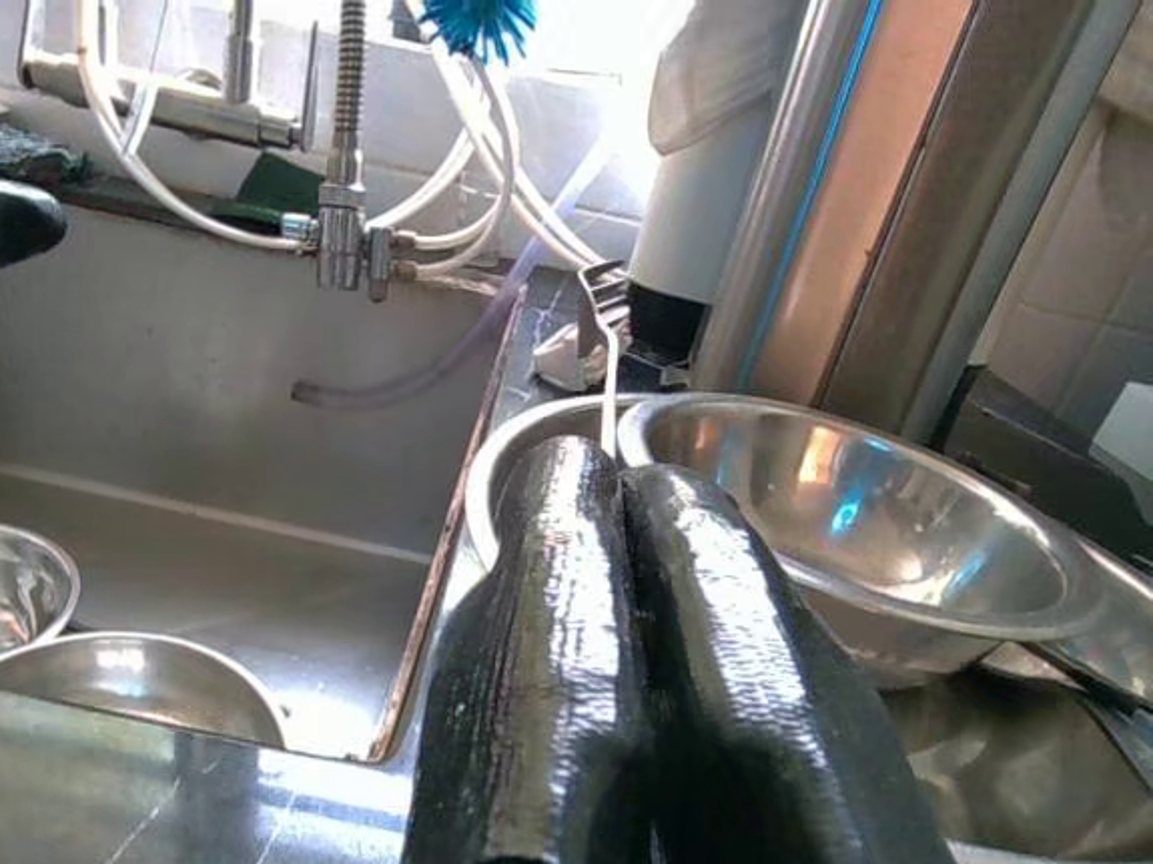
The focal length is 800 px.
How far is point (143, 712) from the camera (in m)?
0.419
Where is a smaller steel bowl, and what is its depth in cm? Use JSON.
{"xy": [161, 680], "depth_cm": 42.5}
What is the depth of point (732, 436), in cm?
25.0
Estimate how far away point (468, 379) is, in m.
0.561
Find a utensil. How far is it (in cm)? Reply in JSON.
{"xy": [927, 570], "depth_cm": 22.4}
